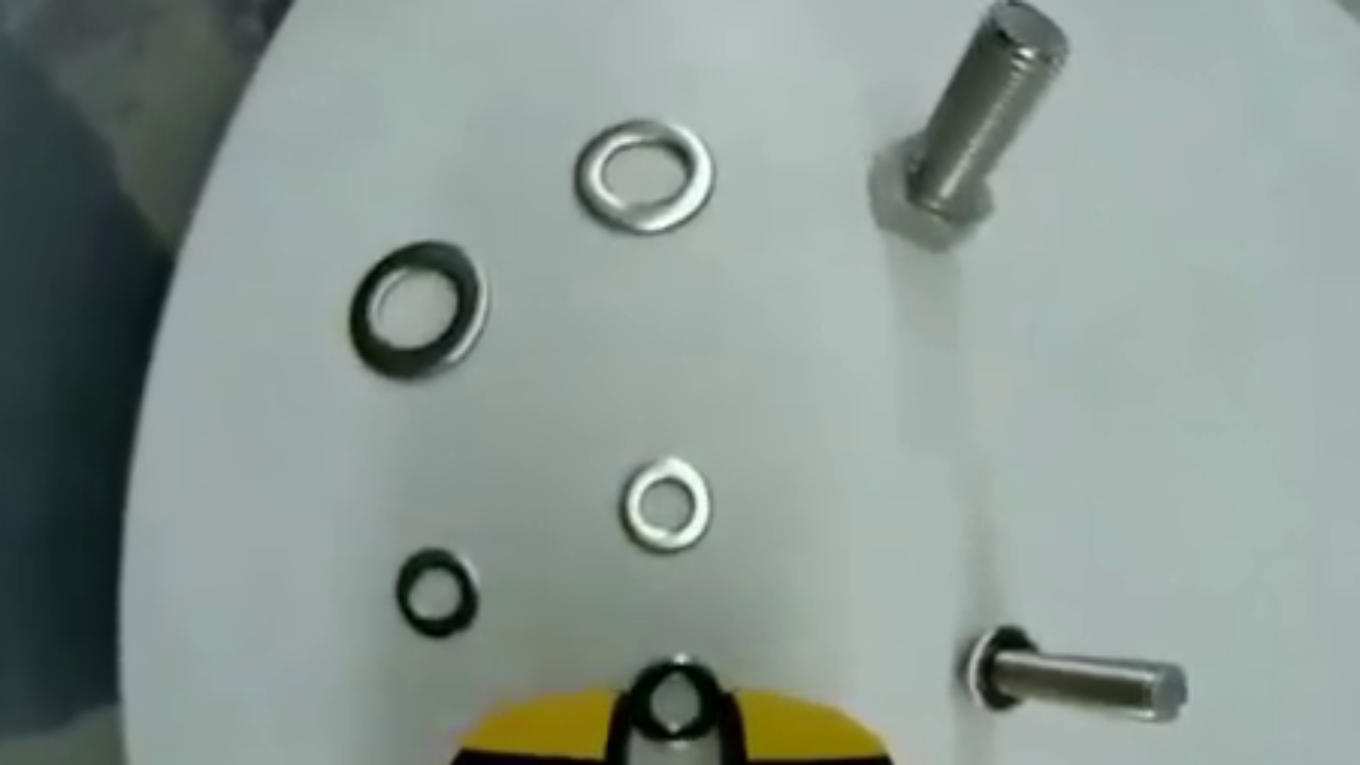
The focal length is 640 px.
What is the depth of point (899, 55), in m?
0.17
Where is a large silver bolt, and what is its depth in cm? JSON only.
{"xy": [929, 176], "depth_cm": 13.6}
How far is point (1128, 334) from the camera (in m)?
0.14
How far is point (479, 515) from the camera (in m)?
0.13
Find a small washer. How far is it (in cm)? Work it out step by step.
Position in the image: (648, 219)
Endpoints: (575, 178), (711, 178)
Span in the image = 711 - 575 = 136 px
Physical span ≈ 3.5 cm
Depth = focal length × physical span / span in the image = 640 × 3.5 / 136 = 16.5 cm
